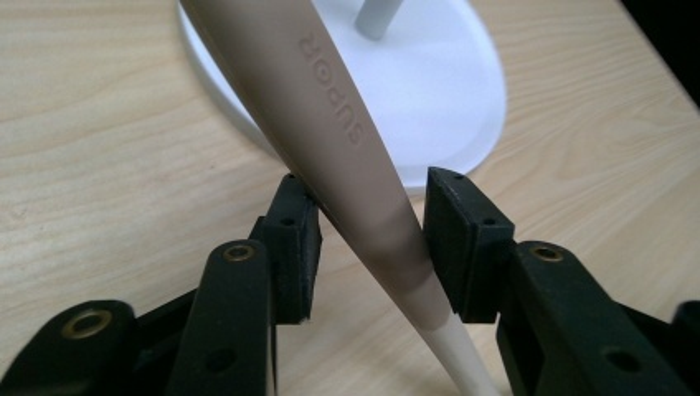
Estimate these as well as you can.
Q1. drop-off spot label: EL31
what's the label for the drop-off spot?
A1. EL31

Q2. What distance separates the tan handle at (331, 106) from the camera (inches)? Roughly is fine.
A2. 3 inches.

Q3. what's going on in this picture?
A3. a black robot gripper is holding a long tan and brown utensil-like handle over a wooden surface, with a round white base behind it.

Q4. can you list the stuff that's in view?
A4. black gripper fingers, a tan handle, a round white base, a wooden surface

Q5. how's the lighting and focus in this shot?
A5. it's a bit dim and soft, with the closest parts of the gripper looking blurry.

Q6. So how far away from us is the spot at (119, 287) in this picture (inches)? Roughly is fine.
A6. 5 inches.

